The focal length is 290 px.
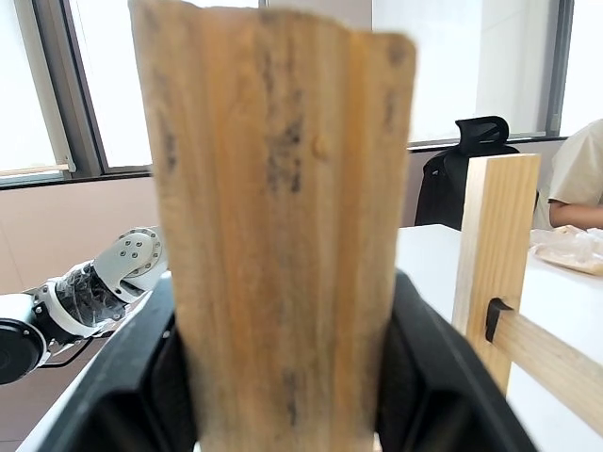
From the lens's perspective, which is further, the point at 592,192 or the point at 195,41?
the point at 592,192

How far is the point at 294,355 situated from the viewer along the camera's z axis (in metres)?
0.06

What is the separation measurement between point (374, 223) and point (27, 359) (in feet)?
1.15

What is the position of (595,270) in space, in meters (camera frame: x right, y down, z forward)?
(0.507, 0.048, 0.476)

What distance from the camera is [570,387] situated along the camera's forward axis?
0.412 feet

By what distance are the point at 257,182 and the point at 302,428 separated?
5.8 centimetres

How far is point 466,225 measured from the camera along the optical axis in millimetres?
179

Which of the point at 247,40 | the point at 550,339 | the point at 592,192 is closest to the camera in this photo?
the point at 247,40

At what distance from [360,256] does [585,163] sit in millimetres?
1148

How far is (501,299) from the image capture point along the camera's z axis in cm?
17.5

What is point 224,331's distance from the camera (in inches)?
2.43

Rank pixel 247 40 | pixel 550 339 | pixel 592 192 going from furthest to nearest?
pixel 592 192
pixel 550 339
pixel 247 40

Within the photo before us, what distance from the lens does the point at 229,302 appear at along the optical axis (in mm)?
61

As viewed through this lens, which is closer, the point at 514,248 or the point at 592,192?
the point at 514,248

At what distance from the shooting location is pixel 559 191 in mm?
872

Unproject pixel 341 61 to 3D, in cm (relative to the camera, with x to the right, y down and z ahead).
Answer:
(0.8, -3.2, 5.1)

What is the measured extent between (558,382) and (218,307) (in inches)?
6.46

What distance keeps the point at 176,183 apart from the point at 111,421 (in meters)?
0.05

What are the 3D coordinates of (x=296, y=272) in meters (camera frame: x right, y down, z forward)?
(0.000, 0.006, 0.060)

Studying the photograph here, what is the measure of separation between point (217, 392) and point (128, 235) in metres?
0.29

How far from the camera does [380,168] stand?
5.8cm

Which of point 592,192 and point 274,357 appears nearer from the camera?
point 274,357

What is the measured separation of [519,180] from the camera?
0.16 m
